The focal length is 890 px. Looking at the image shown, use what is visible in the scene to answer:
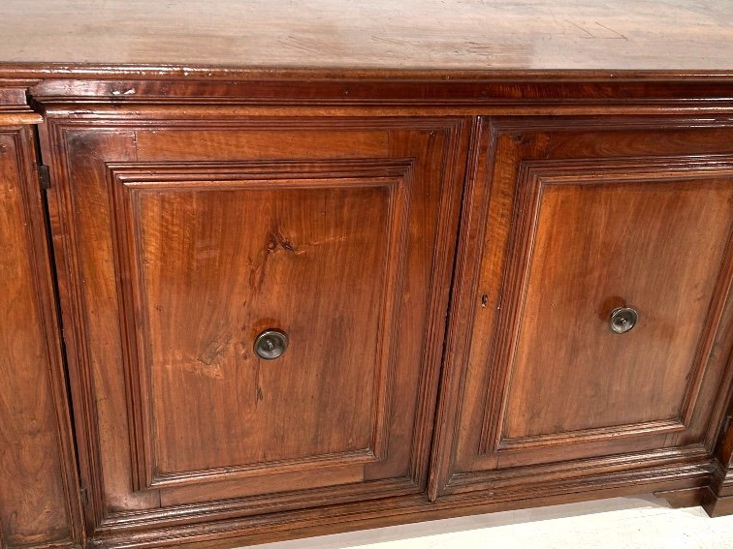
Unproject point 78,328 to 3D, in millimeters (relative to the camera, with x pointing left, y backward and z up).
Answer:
(451, -1419, -85)

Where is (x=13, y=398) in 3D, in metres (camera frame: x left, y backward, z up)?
(0.56, -1.44, -0.20)

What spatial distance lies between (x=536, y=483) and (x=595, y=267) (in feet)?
1.68

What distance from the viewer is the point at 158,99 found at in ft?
4.11

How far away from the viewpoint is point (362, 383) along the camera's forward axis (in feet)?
5.28

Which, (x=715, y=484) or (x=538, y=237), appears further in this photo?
(x=715, y=484)

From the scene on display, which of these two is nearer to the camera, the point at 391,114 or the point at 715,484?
the point at 391,114

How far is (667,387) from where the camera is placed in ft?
5.84

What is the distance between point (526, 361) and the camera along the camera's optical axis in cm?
166

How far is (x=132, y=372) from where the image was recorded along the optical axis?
149 centimetres

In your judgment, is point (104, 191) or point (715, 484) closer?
point (104, 191)

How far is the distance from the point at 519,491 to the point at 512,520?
4.3 inches

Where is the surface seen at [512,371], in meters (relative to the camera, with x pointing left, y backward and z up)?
(-0.27, -1.66, -0.18)

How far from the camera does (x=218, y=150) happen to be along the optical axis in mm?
1314

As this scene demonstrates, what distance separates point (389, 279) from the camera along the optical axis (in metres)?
1.50

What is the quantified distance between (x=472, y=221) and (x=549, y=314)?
27cm

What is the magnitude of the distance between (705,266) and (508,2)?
0.61 metres

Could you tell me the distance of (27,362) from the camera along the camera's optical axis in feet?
4.63

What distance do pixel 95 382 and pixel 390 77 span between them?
70 centimetres

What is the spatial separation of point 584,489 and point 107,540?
3.12 ft

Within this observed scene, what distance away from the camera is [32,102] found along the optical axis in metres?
1.23
